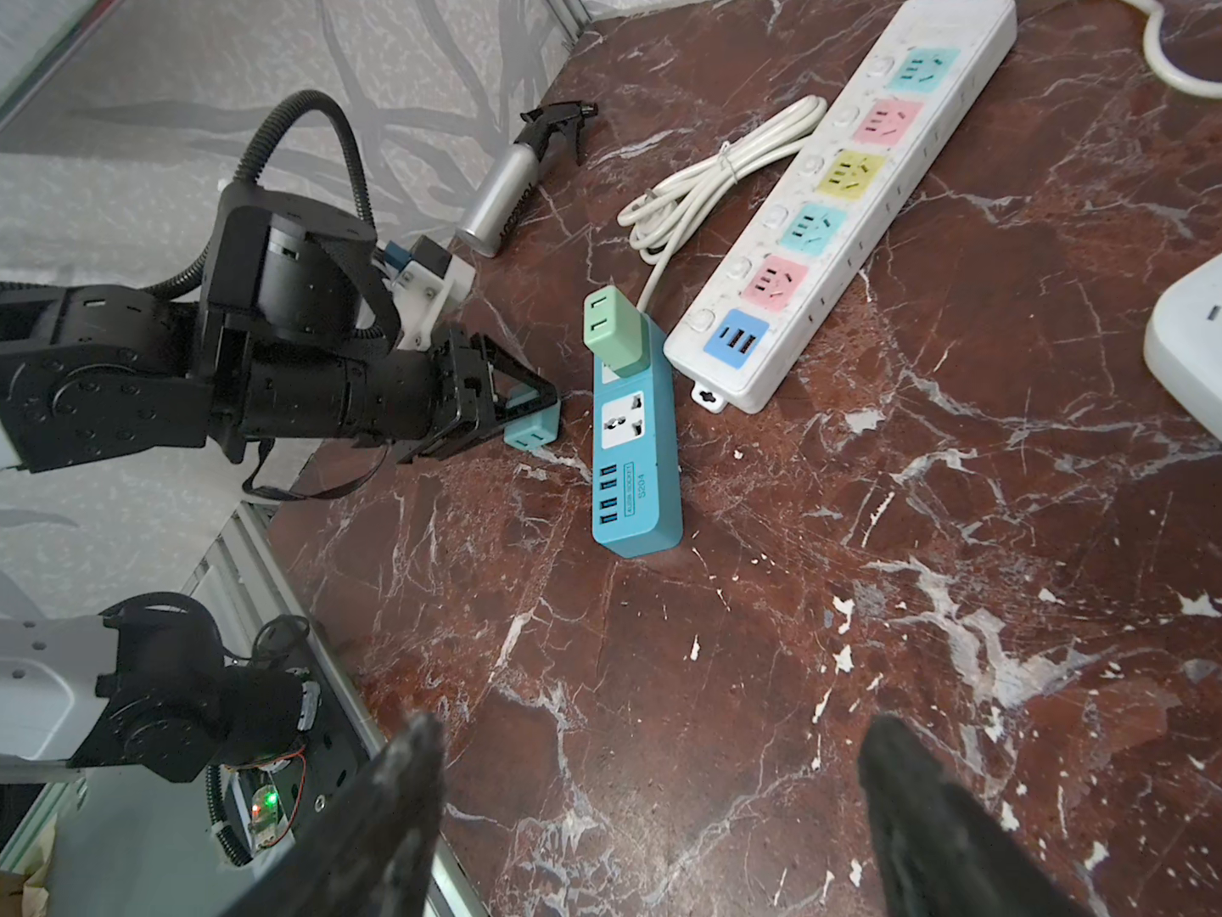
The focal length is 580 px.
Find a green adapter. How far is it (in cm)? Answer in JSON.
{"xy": [612, 327], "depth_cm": 36.9}
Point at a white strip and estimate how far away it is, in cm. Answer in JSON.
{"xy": [848, 199], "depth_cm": 37.1}
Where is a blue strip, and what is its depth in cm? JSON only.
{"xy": [631, 465], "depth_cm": 37.3}
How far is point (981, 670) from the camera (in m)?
0.26
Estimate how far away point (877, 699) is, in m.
0.28
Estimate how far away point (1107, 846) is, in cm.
21.8
